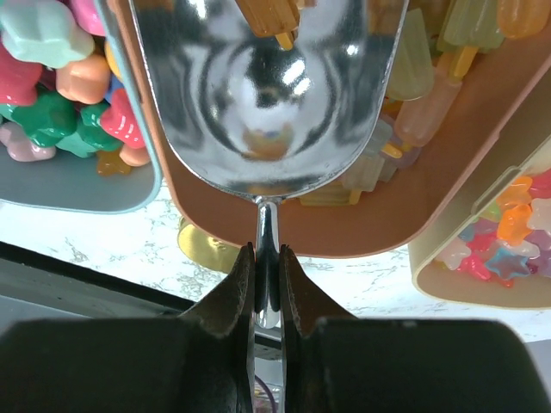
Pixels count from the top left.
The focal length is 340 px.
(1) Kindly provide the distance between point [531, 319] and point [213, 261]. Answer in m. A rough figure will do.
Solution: 0.30 meters
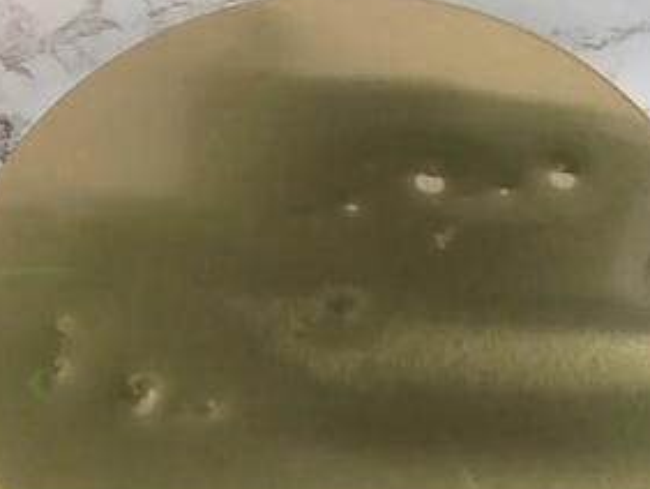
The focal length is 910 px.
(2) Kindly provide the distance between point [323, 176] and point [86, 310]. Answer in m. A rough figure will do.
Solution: 0.03 meters
